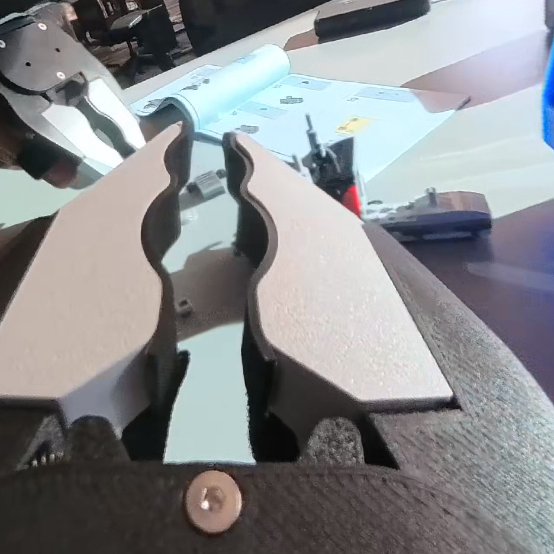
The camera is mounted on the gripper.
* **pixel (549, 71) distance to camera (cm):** 22.4
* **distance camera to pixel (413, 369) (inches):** 3.0
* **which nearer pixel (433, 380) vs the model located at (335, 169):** pixel (433, 380)
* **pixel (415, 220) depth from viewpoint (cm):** 24.5
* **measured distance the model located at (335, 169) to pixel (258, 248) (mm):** 139
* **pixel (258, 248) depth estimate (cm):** 10.6
